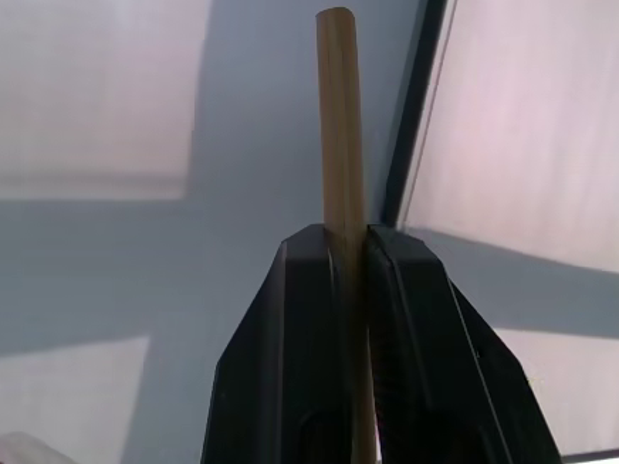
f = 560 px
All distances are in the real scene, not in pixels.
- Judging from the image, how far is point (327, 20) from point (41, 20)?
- approximately 619 millimeters
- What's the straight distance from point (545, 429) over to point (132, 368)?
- approximately 783 millimeters
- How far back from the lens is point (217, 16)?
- approximately 715 millimeters
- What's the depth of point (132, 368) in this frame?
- approximately 780 millimeters
